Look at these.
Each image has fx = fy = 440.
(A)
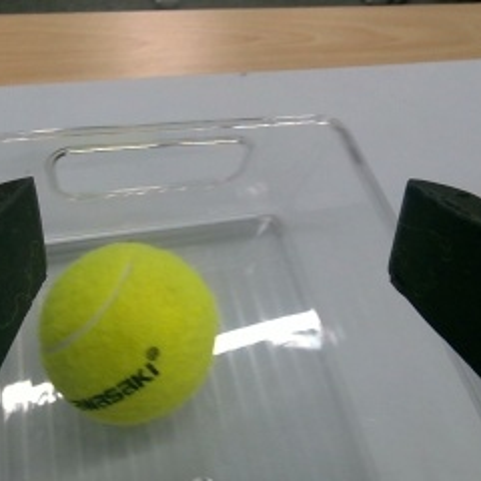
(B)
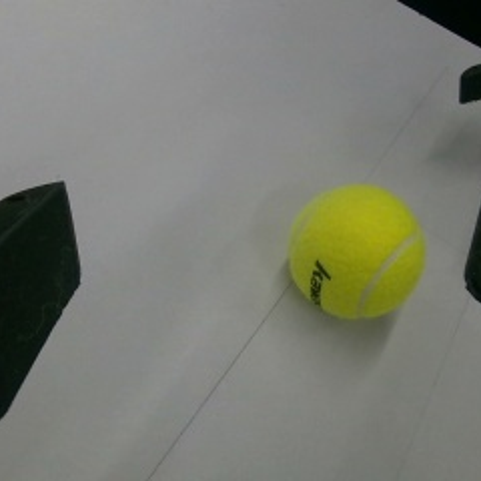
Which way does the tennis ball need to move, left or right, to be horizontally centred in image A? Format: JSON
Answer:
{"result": "right"}
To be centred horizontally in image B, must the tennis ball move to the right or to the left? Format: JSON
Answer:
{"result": "left"}
